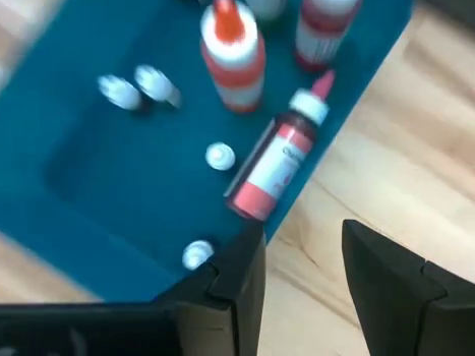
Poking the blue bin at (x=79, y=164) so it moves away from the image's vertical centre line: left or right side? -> Right.
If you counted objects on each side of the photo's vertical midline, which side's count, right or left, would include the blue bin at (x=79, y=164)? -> Left.
